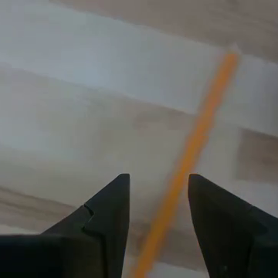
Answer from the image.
Shift the hand to face the orange pencil located at [191, 147]: how much over and up or down? Answer in a sentence.

Go 2.2 cm to the right and 0.0 cm up.

how far is the orange pencil located at [191, 147] in front of gripper along the direction its pointing
Tell me briefly.

4.1 cm ahead.

